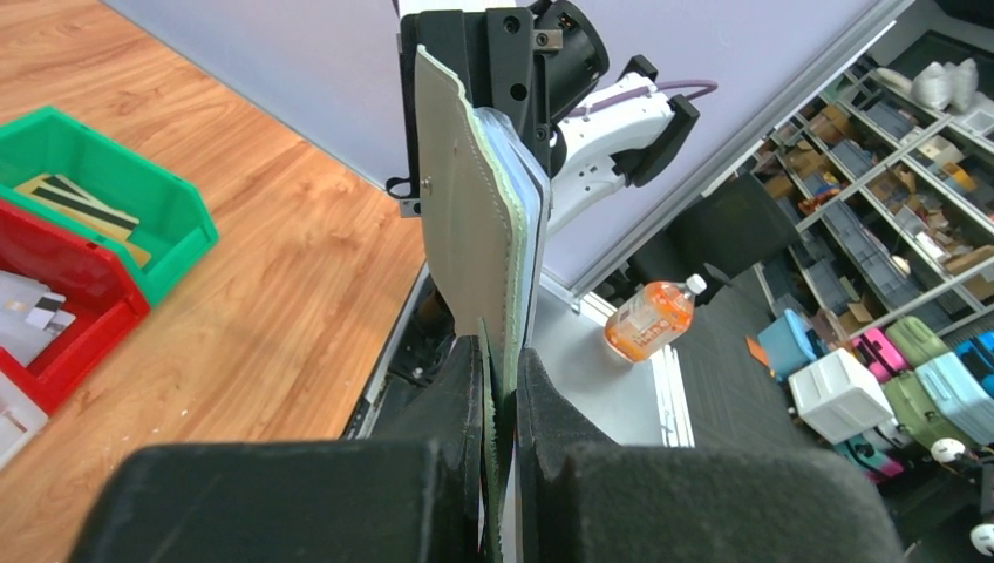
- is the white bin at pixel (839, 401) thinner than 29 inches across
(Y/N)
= Y.
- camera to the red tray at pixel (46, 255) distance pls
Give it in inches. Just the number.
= 16.4
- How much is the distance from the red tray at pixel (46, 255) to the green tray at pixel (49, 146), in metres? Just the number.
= 0.141
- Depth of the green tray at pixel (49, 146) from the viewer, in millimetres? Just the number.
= 485
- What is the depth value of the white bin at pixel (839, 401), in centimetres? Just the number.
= 323.6
